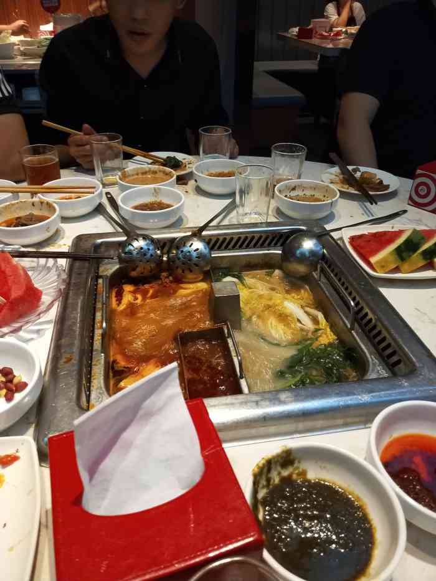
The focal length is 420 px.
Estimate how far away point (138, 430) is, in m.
0.258
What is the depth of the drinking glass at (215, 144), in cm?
98.9
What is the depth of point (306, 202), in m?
0.805
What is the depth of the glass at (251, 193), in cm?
78.4
